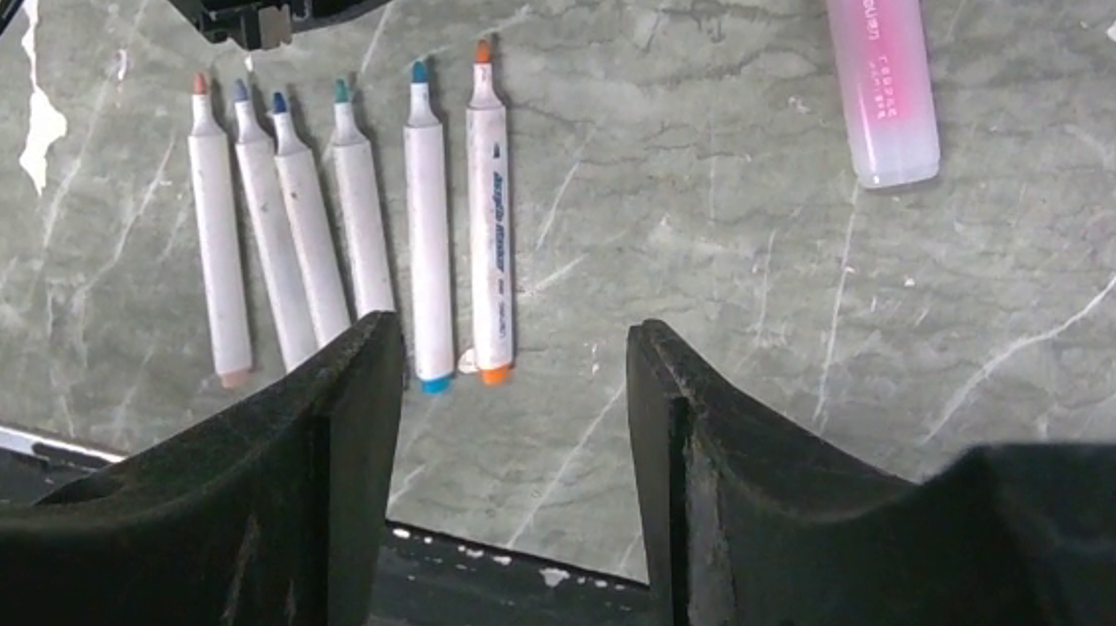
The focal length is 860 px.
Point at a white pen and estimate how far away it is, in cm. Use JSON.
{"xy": [210, 155], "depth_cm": 28.9}
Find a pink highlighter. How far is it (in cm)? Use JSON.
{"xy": [891, 8], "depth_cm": 22.8}
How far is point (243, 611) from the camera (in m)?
0.07
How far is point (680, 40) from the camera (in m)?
0.26
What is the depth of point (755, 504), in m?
0.06
